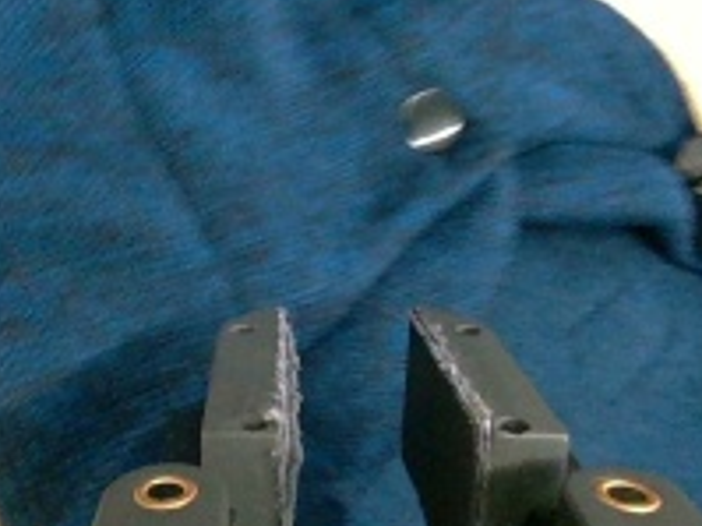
**Question:** The surface at <280, 30> closer than 400 millimetres to the lens?
**Answer:** yes

**Question:** Find the distance between the surface at <456, 234> and the surface at <499, 231>. I need it in mm. No need to be exact. Reply in plain English.
**Answer:** Estimated: 11 millimetres.

**Question:** How far does the surface at <456, 234> lie from the point of view of this shot (mm)? No need to be exact. Reply in plain English.
**Answer:** 165 millimetres, roughly.

